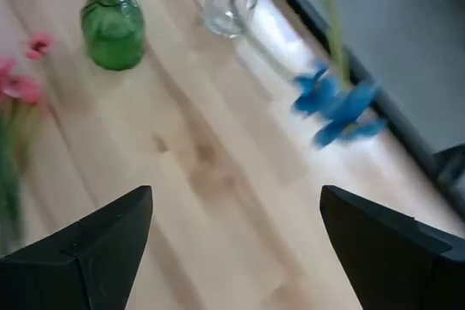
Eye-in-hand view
### For alignment with the pink blossom seen at <40, 43>, would you move the gripper left or right?
Left.

### In gripper terms, how much left/right and up/down until the tool tip points at the green vase seen at <112, 20>?
Left 4.4 inches, up 3.2 inches.

### How far forward until the jaws are level with the pink blossom seen at <40, 43>?
~7.2 inches.

### How far forward along the approach axis does the green vase seen at <112, 20> sit relative to the gripper's fingertips?
~7.9 inches.

